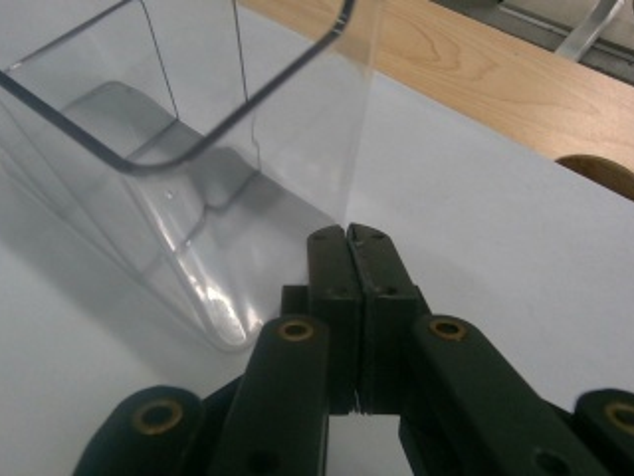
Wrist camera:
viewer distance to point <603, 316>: 140 mm
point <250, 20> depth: 216 mm
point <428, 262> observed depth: 148 mm
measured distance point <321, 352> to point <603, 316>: 118 mm
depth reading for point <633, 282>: 146 mm
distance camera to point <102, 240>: 141 mm
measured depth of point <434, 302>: 140 mm
